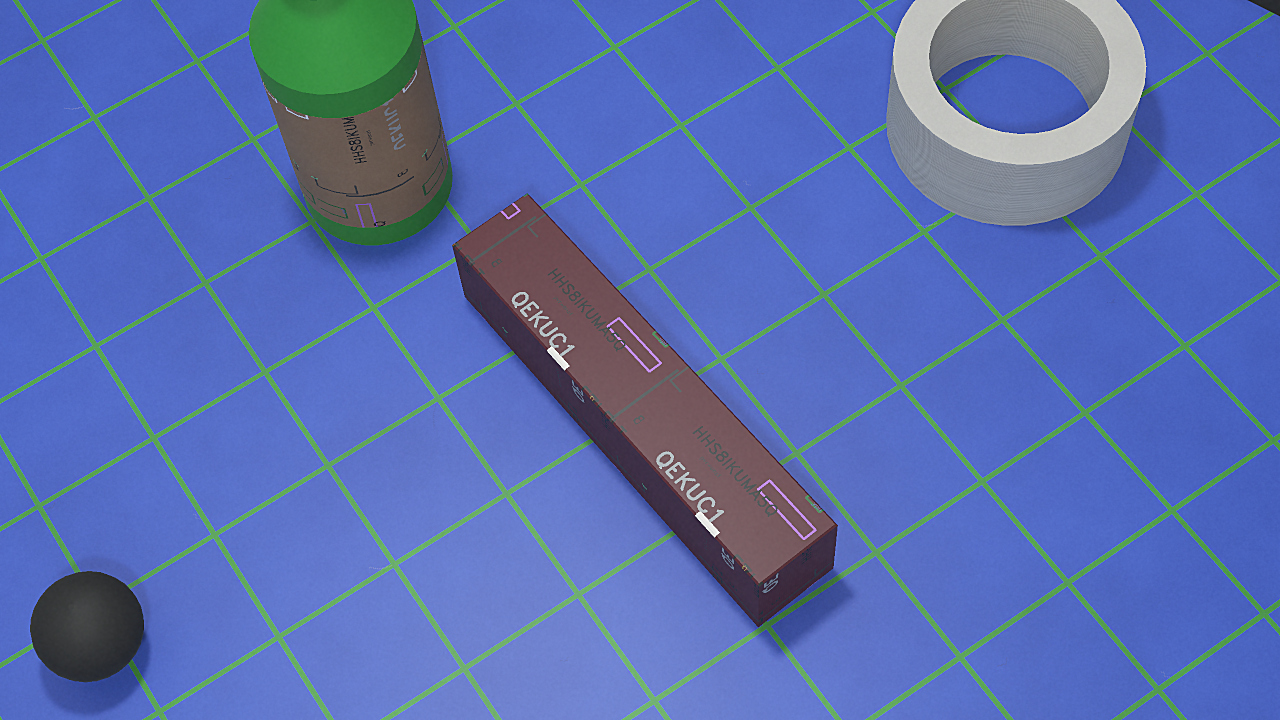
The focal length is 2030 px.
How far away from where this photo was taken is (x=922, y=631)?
796 mm

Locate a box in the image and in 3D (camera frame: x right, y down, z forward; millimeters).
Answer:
(647,410), at (3, 20, 797)

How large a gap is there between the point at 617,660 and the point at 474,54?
11.88 inches

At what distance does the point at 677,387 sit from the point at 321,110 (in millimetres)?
178

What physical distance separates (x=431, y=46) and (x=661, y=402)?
239mm

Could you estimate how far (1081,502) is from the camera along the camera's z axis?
818 mm

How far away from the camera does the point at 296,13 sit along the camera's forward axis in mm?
776

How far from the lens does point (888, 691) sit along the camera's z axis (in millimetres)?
785

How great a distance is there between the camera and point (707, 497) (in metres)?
0.778

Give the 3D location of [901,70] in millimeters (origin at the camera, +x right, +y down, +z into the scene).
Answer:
(111, -123, 863)

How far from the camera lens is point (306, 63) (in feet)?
2.575

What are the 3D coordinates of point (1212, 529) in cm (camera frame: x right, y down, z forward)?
(22.8, 6.8, 81.0)

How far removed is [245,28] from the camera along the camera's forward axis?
95.0 cm

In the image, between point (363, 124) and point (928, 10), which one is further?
point (928, 10)

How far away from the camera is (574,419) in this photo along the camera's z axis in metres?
0.844

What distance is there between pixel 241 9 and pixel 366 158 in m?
0.167

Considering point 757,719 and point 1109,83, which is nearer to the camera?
point 757,719

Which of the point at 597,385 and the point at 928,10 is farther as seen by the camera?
the point at 928,10
